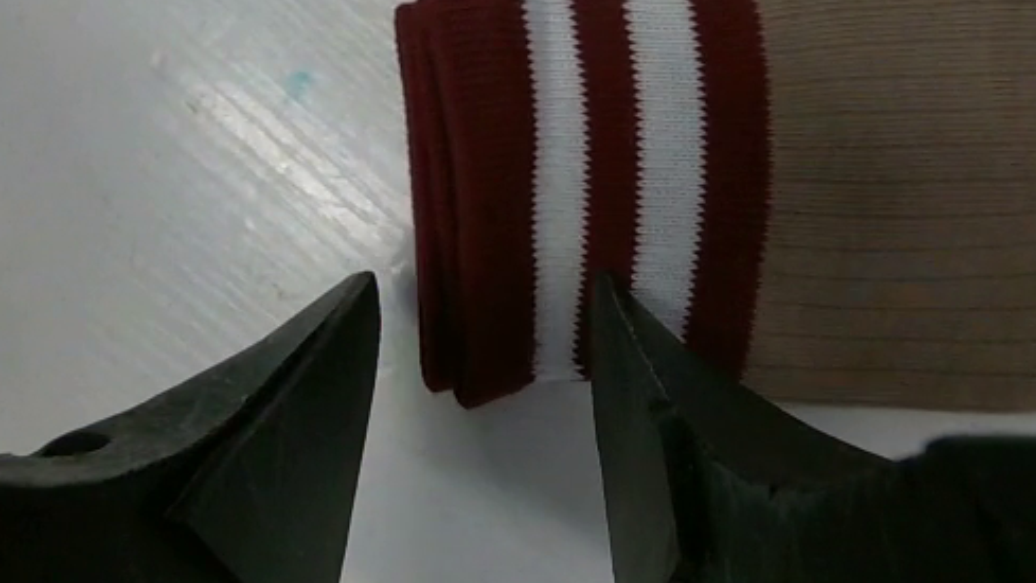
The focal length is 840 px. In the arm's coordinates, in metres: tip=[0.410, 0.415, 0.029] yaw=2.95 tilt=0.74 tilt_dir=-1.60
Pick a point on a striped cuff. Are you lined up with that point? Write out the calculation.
Striped cuff: at (590, 115)
Spot straight below the gripper: (481, 298)
Offset right in the picture ≈ 0.019 m
Offset up in the picture ≈ 0.032 m
Picture right, in the arm's axes = (cos(yaw), sin(yaw)) = (cos(2.95), sin(2.95)) = (-0.982, 0.190)
Picture up, in the arm's axes = (-sin(yaw), cos(yaw)) = (-0.190, -0.982)
Move = offset right × picture right + offset up × picture up = 0.019 × (-0.982, 0.190) + 0.032 × (-0.190, -0.982) = (-0.025, -0.028) m
Goal = tip + move = (0.410, 0.415) + (-0.025, -0.028) = (0.385, 0.387) m
Length of the move = √((-0.025)² + (-0.028)²) = 0.038 m
Lined up (within 0.02 m)? 0.038 ≥ 0.02, so no
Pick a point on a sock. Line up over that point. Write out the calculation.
Sock: at (878, 172)
Spot straight below the gripper: (481, 298)
Offset right in the picture ≈ 0.067 m
Offset up in the picture ≈ 0.023 m
Picture right, in the arm's axes = (cos(yaw), sin(yaw)) = (cos(2.95), sin(2.95)) = (-0.982, 0.190)
Picture up, in the arm's axes = (-sin(yaw), cos(yaw)) = (-0.190, -0.982)
Move = offset right × picture right + offset up × picture up = 0.067 × (-0.982, 0.190) + 0.023 × (-0.190, -0.982) = (-0.070, -0.010) m
Goal = tip + move = (0.410, 0.415) + (-0.070, -0.010) = (0.340, 0.405) m
Length of the move = √((-0.070)² + (-0.010)²) = 0.071 m
Lined up before moving (within 0.02 m)? 0.071 ≥ 0.02, so no
